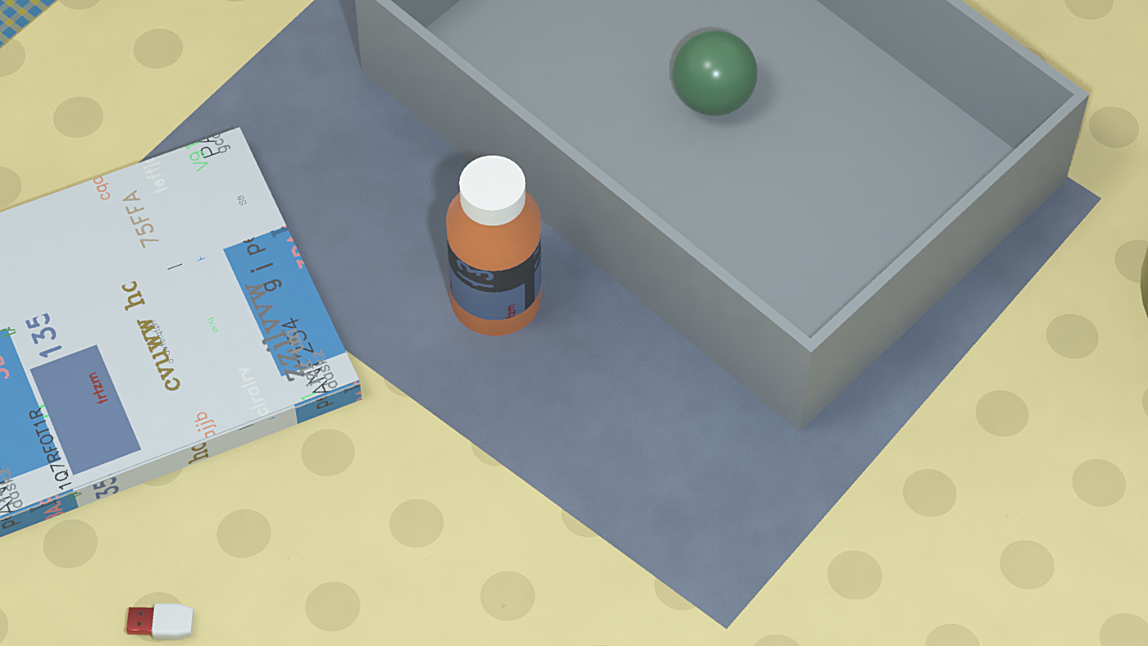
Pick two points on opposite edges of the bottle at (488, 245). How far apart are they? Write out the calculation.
Physical span ≈ 4.3 cm
Edge pixels: (448, 247), (540, 243)
Span in the image = √((540 − 448)² + (247 − 243)²) = 92 px
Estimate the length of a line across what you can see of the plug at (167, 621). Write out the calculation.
Physical span ≈ 3.0 cm
Edge pixels: (127, 621), (193, 621)
Span in the image = 193 − 127 = 66 px
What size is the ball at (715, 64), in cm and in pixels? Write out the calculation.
Physical span ≈ 4.2 cm
Edge pixels: (715, 30), (715, 115)
Span in the image = 115 − 30 = 85 px
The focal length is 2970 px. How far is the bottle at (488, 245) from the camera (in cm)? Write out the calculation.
Depth = focal length × physical span ÷ span in the image = 2970 × 4.3 ÷ 92 = 138.8 cm
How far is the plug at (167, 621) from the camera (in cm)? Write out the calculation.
Depth = focal length × physical span ÷ span in the image = 2970 × 3.0 ÷ 66 = 135.0 cm
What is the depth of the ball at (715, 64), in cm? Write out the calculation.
Depth = focal length × physical span ÷ span in the image = 2970 × 4.2 ÷ 85 = 146.8 cm
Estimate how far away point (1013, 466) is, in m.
1.403
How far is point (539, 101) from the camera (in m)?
1.505
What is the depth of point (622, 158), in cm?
148.7
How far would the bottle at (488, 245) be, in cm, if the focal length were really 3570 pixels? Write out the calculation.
Depth = focal length × physical span ÷ span in the image = 3570 × 4.3 ÷ 92 = 166.9 cm
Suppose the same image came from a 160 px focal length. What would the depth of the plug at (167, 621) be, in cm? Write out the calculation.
Depth = focal length × physical span ÷ span in the image = 160 × 3.0 ÷ 66 = 7.3 cm
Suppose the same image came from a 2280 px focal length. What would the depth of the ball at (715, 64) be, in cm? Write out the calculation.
Depth = focal length × physical span ÷ span in the image = 2280 × 4.2 ÷ 85 = 112.7 cm
